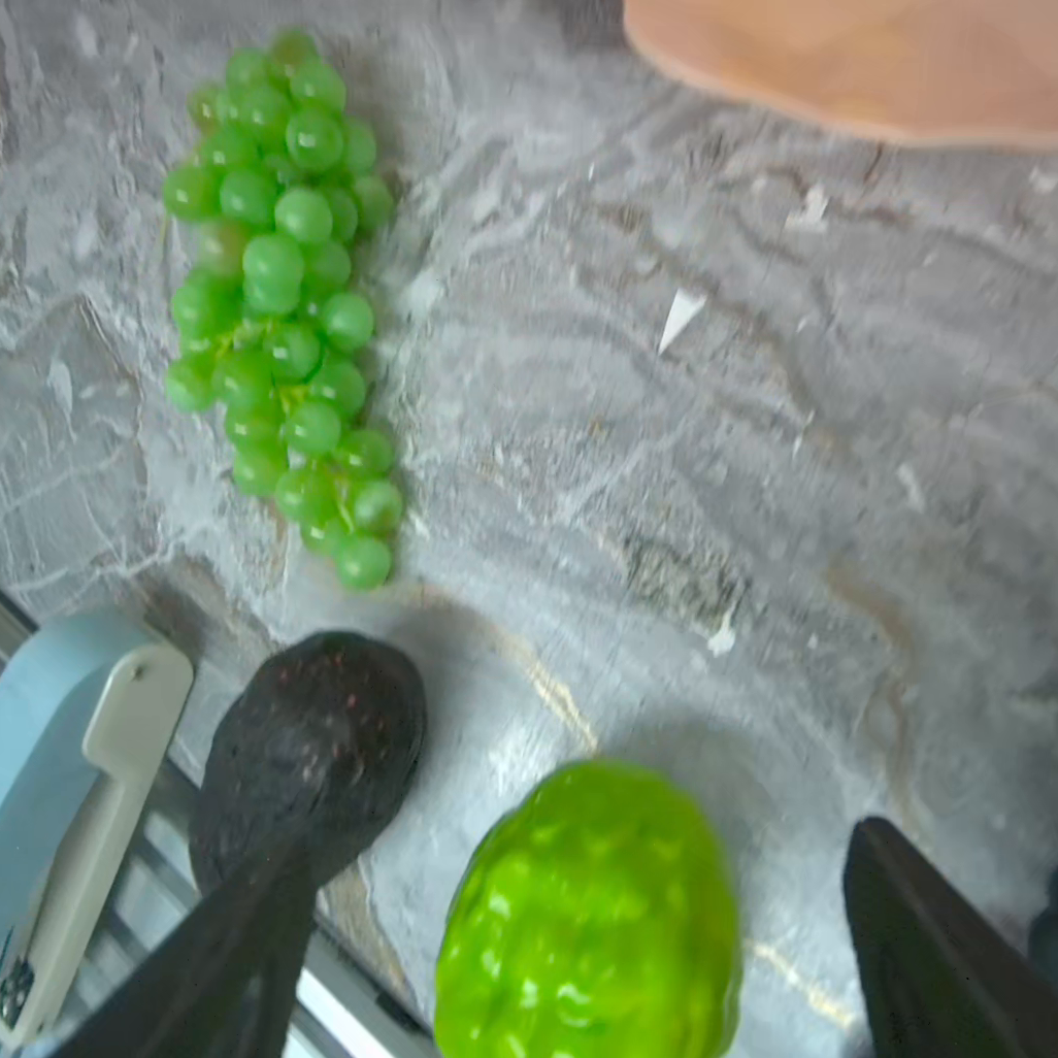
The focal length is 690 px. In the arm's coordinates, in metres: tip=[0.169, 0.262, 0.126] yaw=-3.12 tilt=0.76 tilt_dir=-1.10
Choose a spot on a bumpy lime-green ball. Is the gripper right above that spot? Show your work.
Bumpy lime-green ball: at (591, 937)
Where the gripper would land: (721, 728)
Gap right in the picture: about -0.016 m
Gap up in the picture: about -0.031 m
Picture right, in the arm's axes = (cos(yaw), sin(yaw)) = (cos(-3.12), sin(-3.12)) = (-1.000, -0.022)
Picture up, in the arm's axes = (-sin(yaw), cos(yaw)) = (0.022, -1.000)
Move = gap right * picture right + gap up * picture up = -0.016 * (-1.000, -0.022) + (-0.031) * (0.022, -1.000) = (0.015, 0.031) m
Target = tip + move = (0.169, 0.262) + (0.015, 0.031) = (0.184, 0.293) m
Length of the move = sqrt(0.015^2 + 0.031^2) = 0.034 m
Lined up (within 0.02 m)? 0.034 >= 0.02, so no
